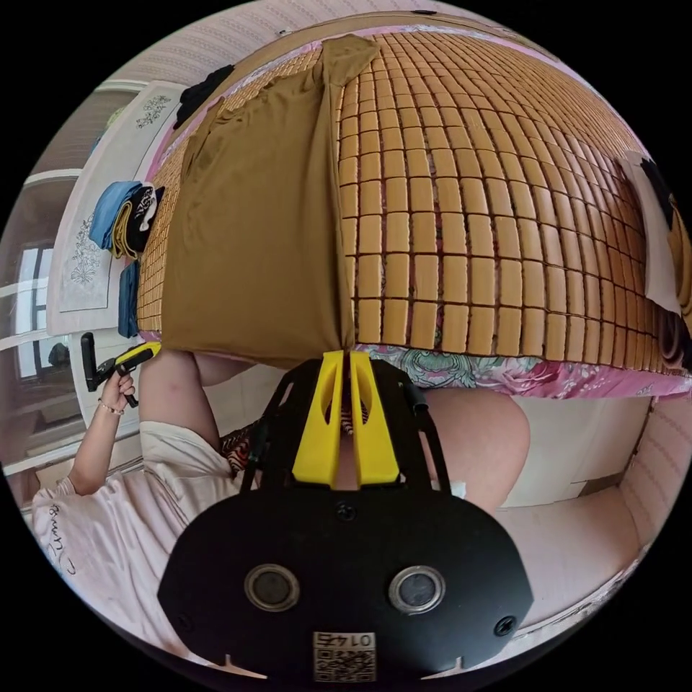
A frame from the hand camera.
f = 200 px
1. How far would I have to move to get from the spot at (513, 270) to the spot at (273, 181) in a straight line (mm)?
281
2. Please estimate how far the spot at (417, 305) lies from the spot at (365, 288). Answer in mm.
47
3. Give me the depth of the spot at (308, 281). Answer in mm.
189
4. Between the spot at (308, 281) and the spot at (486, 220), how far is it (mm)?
173
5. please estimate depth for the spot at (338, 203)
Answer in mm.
165
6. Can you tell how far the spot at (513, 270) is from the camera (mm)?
121
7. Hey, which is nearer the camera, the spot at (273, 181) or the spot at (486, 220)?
spot at (486, 220)
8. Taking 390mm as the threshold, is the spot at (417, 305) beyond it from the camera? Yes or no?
No.
